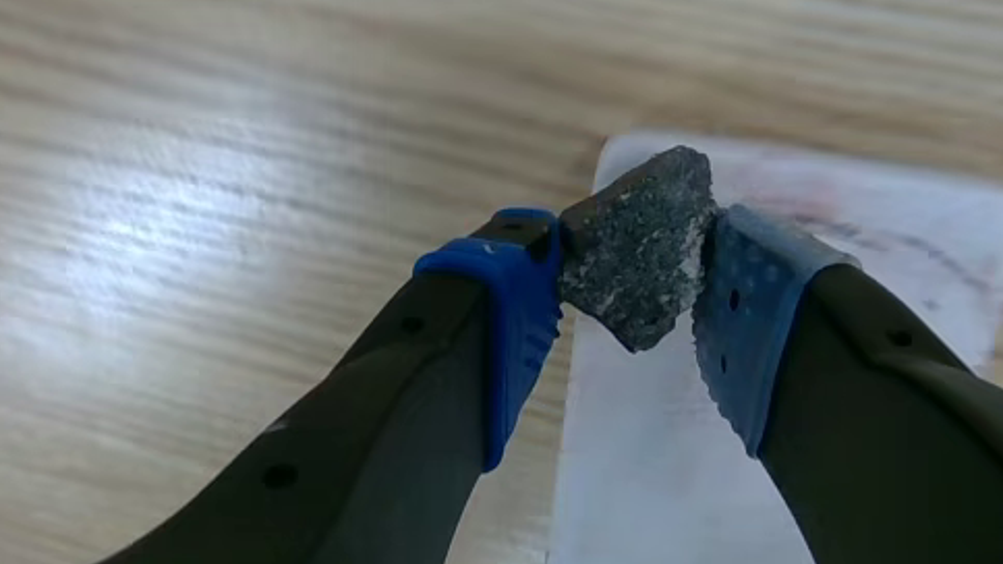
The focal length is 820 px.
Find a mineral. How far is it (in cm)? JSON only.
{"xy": [641, 239], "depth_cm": 13.0}
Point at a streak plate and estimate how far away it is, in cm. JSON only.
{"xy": [883, 260], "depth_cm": 13.2}
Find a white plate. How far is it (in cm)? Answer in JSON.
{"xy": [666, 488], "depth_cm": 15.1}
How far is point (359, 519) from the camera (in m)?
0.074
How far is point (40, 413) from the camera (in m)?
0.194
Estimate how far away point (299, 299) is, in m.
0.164
